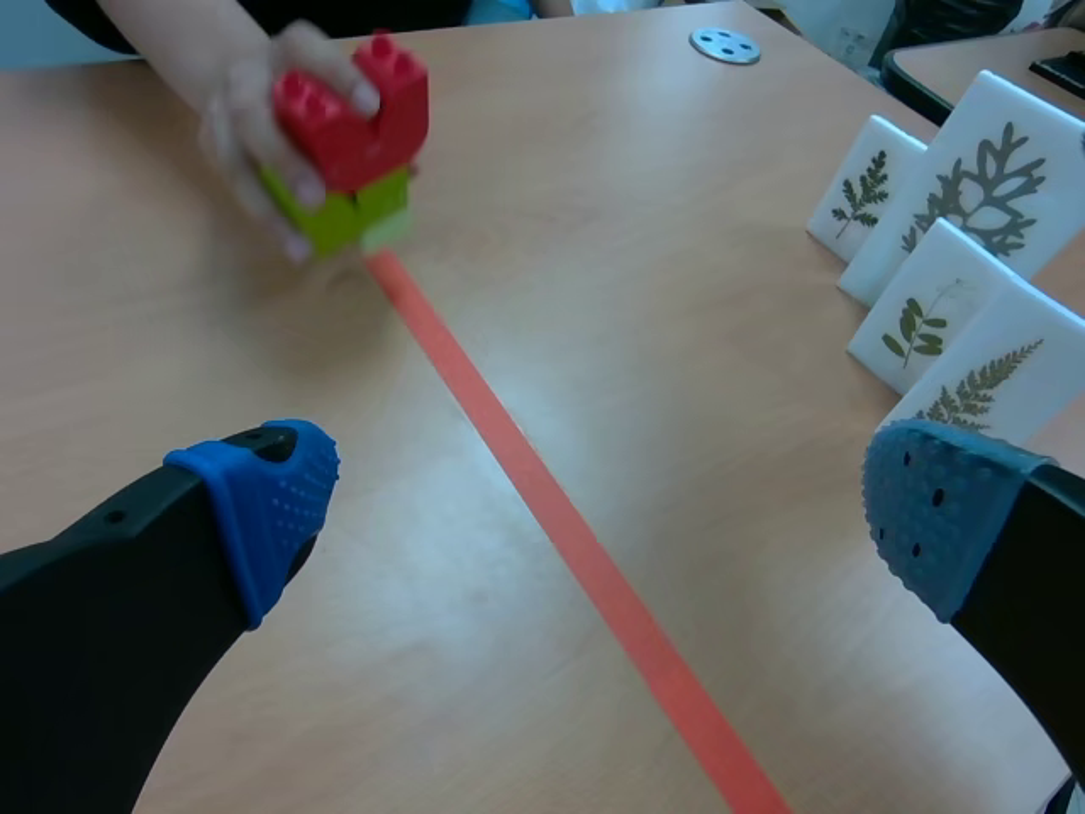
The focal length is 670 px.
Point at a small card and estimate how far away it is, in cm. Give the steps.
Position in the image: (868, 189)
Edges: (824, 244), (899, 130)
Apparent size = sqrt((899 - 824)**2 + (244 - 130)**2) = 136 px
Physical size ~ 8.8 cm
Depth = focal length * physical size / apparent size = 670 * 8.8 / 136 = 43.4 cm
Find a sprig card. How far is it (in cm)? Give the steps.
Position in the image: (931, 309)
Edges: (873, 374), (978, 245)
Apparent size = sqrt((978 - 873)**2 + (374 - 245)**2) = 166 px
Physical size ~ 9.4 cm
Depth = focal length * physical size / apparent size = 670 * 9.4 / 166 = 37.9 cm
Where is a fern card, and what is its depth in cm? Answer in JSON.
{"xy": [1001, 375], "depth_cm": 32.0}
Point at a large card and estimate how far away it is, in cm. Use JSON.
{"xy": [992, 178], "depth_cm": 36.9}
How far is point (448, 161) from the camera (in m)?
0.474
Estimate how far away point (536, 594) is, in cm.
29.0
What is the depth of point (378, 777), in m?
0.239
